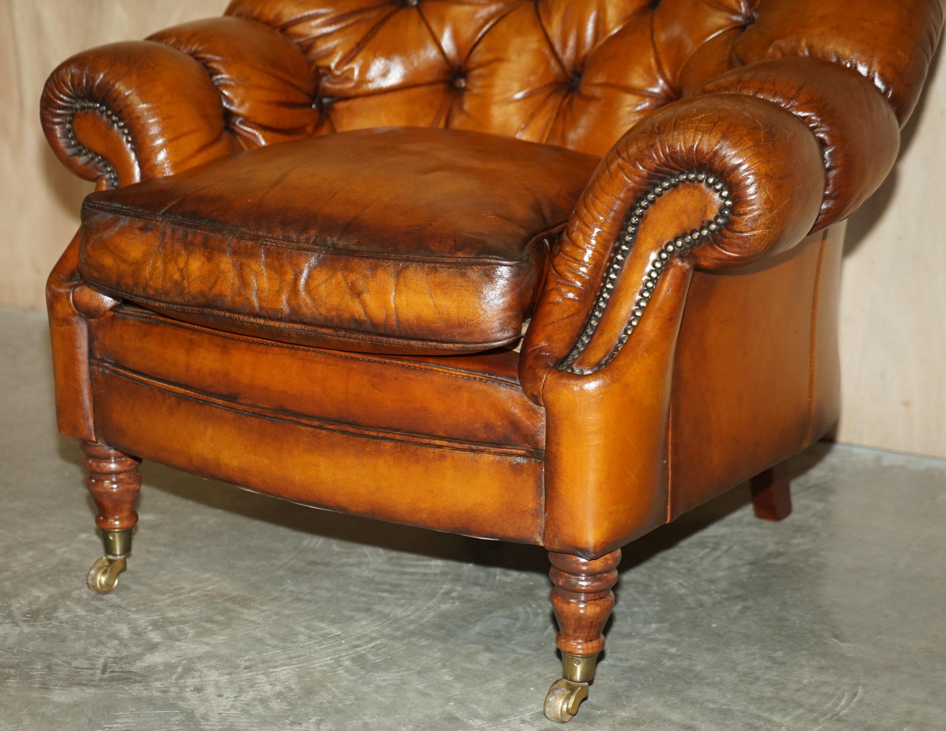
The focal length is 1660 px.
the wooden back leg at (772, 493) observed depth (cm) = 239
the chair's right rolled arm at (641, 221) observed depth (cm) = 177
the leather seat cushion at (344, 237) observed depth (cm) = 184
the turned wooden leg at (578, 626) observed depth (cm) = 185
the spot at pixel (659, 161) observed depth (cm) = 174
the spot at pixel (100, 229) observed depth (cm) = 201
